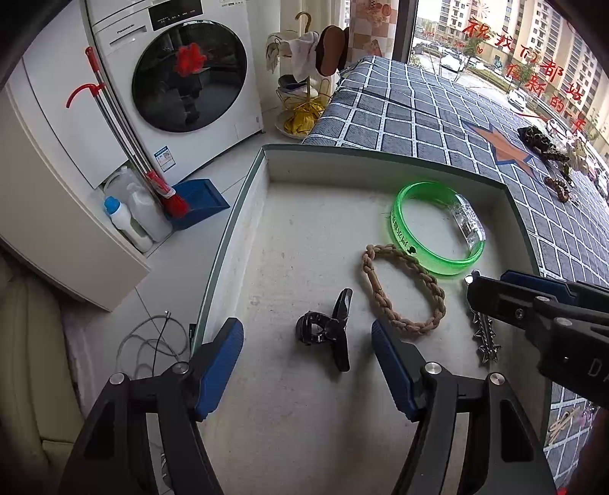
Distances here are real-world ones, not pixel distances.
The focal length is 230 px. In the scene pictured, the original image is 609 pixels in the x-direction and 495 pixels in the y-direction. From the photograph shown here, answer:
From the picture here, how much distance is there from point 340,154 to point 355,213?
45mm

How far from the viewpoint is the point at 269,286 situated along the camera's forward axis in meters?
0.142

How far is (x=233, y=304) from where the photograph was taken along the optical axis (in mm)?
134

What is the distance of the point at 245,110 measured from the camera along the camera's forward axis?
925 mm

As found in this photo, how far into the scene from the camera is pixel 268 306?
5.37 inches

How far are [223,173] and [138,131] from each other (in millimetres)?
455

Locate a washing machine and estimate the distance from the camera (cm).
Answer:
(182,75), 57.5 cm

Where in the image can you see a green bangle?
(404, 232)

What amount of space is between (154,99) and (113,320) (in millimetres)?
863

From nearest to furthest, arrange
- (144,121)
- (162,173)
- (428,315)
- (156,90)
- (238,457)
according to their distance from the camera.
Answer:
(238,457) → (428,315) → (156,90) → (144,121) → (162,173)

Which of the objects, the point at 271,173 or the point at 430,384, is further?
the point at 271,173

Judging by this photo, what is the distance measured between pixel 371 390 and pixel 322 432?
0.036 m

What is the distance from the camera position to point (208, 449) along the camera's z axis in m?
0.092

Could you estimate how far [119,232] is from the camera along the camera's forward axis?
648mm

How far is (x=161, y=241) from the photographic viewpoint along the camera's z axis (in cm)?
83.2

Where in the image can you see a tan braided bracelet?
(381, 297)

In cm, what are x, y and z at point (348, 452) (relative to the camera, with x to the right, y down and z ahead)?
(2.3, 10.4, 9.4)

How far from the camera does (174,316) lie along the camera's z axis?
0.693m

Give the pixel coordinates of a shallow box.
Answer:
[252,198]

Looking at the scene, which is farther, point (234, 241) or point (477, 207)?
point (477, 207)

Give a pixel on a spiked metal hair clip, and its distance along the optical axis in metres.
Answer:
(485, 339), 0.113 metres

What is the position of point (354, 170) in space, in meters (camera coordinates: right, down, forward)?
(0.036, -0.068, 0.165)
